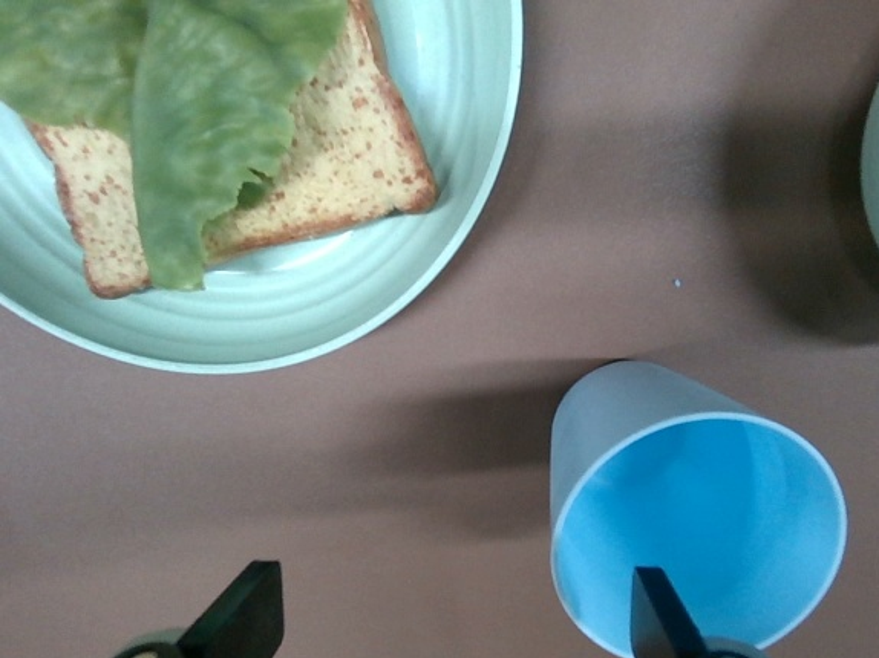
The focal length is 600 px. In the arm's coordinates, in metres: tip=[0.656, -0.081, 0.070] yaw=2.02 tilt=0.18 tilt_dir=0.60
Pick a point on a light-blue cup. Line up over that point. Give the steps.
Light-blue cup: pixel (676, 481)
Going straight down, the gripper lands at: (463, 479)
Error right in the image ~ 0.082 m
Error up in the image ~ 0.002 m
Image right, in the arm's axes = (cos(yaw), sin(yaw)) = (cos(2.02), sin(2.02)) = (-0.434, 0.901)
Image up, in the arm's axes = (-sin(yaw), cos(yaw)) = (-0.901, -0.434)
Move = error right * image right + error up * image up = 0.082 * (-0.434, 0.901) + 0.002 * (-0.901, -0.434) = (-0.037, 0.073) m
New position = tip + move = (0.656, -0.081) + (-0.037, 0.073) = (0.619, -0.008) m
Distance to move = sqrt((-0.037)**2 + 0.073**2) = 0.082 m
Lined up before the move (within 0.02 m)? 0.082 >= 0.02, so no
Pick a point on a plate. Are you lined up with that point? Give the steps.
Plate: pixel (287, 305)
Going straight down, the gripper lands at: (463, 479)
Error right in the image ~ -0.059 m
Error up in the image ~ 0.073 m
Image right, in the arm's axes = (cos(yaw), sin(yaw)) = (cos(2.02), sin(2.02)) = (-0.434, 0.901)
Image up, in the arm's axes = (-sin(yaw), cos(yaw)) = (-0.901, -0.434)
Move = error right * image right + error up * image up = -0.059 * (-0.434, 0.901) + 0.073 * (-0.901, -0.434) = (-0.040, -0.085) m
New position = tip + move = (0.656, -0.081) + (-0.040, -0.085) = (0.616, -0.166) m
Distance to move = sqrt((-0.040)**2 + (-0.085)**2) = 0.094 m
Lined up (within 0.02 m)? 0.094 >= 0.02, so no
